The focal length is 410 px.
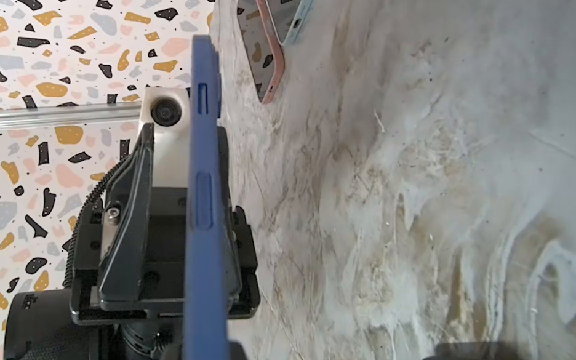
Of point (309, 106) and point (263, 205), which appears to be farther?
point (263, 205)

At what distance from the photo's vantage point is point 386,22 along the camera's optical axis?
0.274 m

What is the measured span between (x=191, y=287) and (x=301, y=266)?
377mm

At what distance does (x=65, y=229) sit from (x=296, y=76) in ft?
2.223

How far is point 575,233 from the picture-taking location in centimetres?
19.0

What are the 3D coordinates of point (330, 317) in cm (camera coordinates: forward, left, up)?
(39.8, -3.2, -11.1)

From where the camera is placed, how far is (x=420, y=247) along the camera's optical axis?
27.5cm

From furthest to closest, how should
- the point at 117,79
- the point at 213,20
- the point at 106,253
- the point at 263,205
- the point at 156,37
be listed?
the point at 117,79 > the point at 156,37 > the point at 213,20 > the point at 263,205 > the point at 106,253

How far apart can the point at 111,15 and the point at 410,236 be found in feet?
2.116

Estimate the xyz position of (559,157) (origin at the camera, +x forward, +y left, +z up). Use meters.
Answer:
(0.190, -0.105, 0.010)

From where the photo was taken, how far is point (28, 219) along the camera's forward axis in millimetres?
814

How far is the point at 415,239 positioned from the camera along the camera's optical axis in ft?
0.913

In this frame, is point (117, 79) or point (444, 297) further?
point (117, 79)

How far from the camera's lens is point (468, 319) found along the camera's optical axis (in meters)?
0.249

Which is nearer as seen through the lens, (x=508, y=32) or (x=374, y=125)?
(x=508, y=32)

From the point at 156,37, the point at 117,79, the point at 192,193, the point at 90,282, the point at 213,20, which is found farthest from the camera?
the point at 117,79

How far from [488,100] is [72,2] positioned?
67.7cm

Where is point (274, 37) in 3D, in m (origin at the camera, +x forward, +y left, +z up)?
(0.439, 0.017, 0.145)

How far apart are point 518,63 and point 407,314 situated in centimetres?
16.2

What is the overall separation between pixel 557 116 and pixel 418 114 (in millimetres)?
79

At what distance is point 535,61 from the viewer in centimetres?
19.2

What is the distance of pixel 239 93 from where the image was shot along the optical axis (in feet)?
1.964

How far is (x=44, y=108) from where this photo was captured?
2.827 feet
